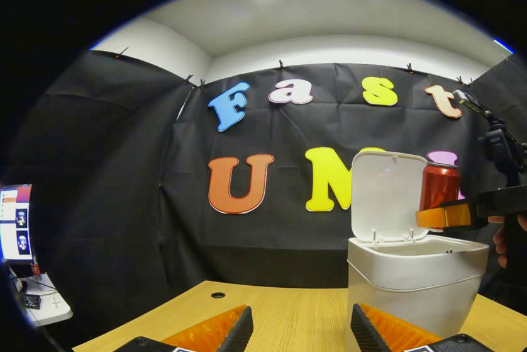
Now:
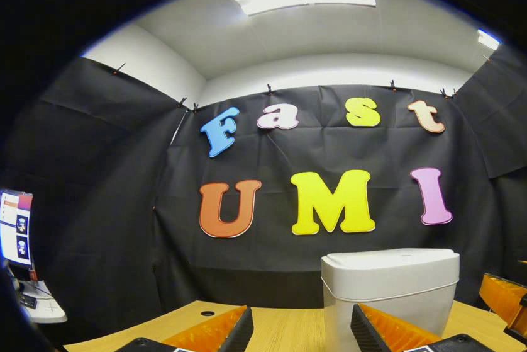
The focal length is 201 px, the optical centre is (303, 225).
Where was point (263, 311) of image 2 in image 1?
[276, 292]
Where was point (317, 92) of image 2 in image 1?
[332, 69]
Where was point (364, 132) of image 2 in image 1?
[381, 111]
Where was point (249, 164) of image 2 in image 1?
[261, 138]
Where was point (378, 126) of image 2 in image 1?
[395, 106]
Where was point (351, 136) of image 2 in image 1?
[367, 114]
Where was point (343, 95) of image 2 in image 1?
[359, 73]
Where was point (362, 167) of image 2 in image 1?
[379, 145]
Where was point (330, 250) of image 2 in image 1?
[347, 228]
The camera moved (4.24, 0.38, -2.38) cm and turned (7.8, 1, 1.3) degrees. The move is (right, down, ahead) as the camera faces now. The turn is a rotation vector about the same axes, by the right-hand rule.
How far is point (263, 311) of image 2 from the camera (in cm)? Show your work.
Match in image 1: (276, 292)
Lens distortion: too large to triangulate
Depth by eye ≈ 65.9 cm
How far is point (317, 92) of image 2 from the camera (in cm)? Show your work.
Match in image 1: (332, 69)
Lens distortion: too large to triangulate
Depth by eye ≈ 87.9 cm
